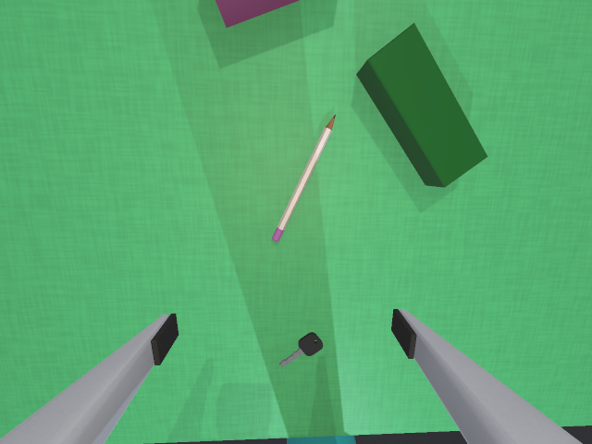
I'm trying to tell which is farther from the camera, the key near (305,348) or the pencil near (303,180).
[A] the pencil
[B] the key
B
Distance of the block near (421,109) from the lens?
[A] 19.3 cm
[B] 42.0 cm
A
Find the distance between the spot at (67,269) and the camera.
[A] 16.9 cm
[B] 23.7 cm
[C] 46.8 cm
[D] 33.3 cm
B
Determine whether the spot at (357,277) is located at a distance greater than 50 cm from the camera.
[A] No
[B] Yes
A
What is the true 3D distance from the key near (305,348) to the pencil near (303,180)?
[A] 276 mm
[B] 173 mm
B
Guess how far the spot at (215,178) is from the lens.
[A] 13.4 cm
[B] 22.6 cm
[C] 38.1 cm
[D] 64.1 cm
B
